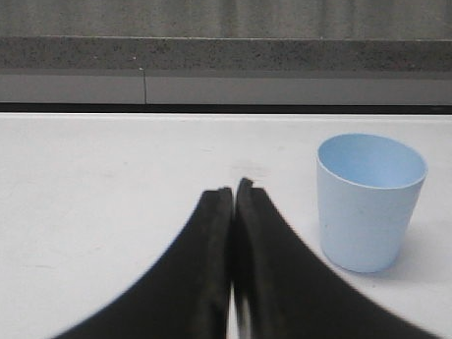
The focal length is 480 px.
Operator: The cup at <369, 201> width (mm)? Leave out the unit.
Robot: 67
